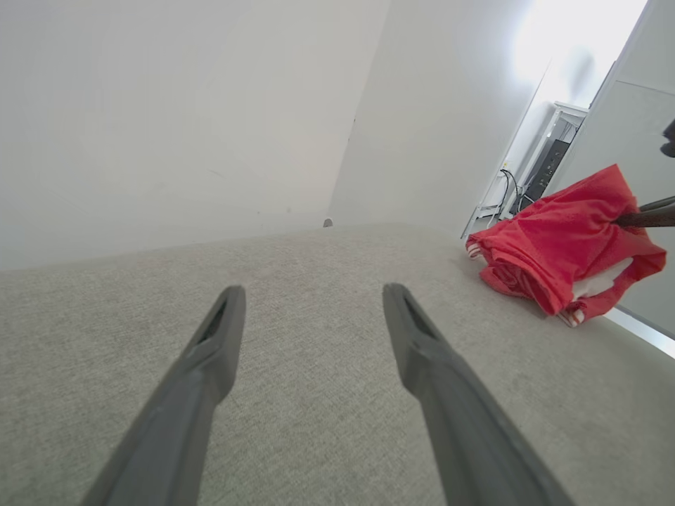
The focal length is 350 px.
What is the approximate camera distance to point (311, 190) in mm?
618

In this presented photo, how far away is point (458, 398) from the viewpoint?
0.232 ft

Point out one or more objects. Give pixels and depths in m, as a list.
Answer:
- garment (560, 243): 0.392 m

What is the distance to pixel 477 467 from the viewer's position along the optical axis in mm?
60

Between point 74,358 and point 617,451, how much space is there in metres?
0.31

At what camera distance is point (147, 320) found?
0.654ft

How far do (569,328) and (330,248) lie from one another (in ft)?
0.78

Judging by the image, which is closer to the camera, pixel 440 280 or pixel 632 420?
pixel 632 420

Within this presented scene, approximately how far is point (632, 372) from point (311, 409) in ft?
0.97

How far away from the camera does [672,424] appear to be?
26.3 centimetres

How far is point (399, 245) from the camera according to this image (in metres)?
0.41

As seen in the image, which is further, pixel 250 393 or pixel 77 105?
pixel 77 105

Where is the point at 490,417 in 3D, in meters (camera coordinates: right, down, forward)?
(0.028, 0.030, 0.066)

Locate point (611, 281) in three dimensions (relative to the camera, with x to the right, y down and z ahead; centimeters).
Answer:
(29.4, 3.0, 38.6)

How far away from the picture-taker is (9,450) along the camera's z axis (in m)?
0.12

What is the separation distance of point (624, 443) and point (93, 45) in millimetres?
521

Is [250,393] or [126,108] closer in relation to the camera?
[250,393]

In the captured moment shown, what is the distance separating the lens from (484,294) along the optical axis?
0.35 metres
